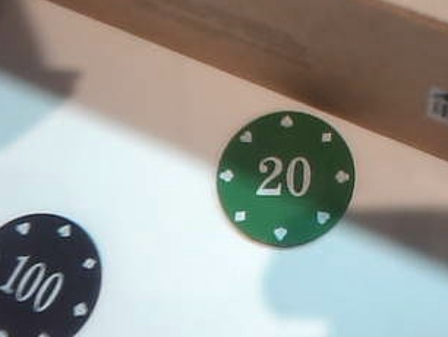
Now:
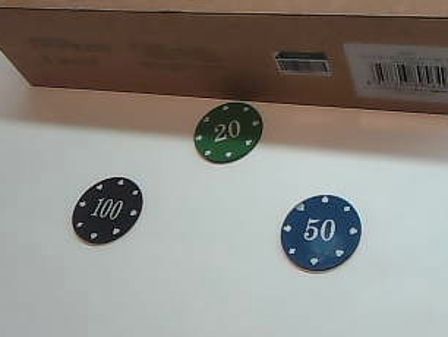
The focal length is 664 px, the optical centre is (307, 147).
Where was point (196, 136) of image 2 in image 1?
[222, 171]
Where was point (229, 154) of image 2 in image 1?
[281, 232]
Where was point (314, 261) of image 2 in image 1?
out of view
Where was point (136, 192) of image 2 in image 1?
[92, 264]
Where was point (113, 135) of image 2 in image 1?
[63, 113]
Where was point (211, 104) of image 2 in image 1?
[261, 103]
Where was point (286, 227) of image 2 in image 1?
out of view
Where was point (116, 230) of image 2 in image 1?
out of view
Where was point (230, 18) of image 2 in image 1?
[365, 5]
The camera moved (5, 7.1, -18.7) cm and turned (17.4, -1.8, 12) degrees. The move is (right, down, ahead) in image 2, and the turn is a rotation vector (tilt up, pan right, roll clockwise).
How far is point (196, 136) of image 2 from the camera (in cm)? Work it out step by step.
In image 1: (222, 171)
Lens distortion: small
With the camera's turn undone = (222, 171) rotated by (-17.4, 1.8, -12) degrees = (268, 396)
Disparity in y = 396 - 136 = 260 px
Pixels from centre = 396 - 147 = 249 px
Depth = (focal length * move down - pixels from centre * move ahead) / disparity = (664 * 7.1 - 249 * (-18.7)) / 260 = (4714.4 - (-4656.3)) / 260 = 9370.7 / 260 = 36.0 cm
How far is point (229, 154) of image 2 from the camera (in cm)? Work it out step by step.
In image 1: (281, 232)
Lens distortion: small
With the camera's turn undone = (281, 232) rotated by (-17.4, 1.8, -12) degrees = (343, 452)
Disparity in y = 452 - 154 = 298 px
Pixels from centre = 452 - 147 = 305 px
Depth = (focal length * move down - pixels from centre * move ahead) / disparity = (664 * 7.1 - 305 * (-18.7)) / 298 = (4714.4 - (-5703.5)) / 298 = 10417.9 / 298 = 35.0 cm
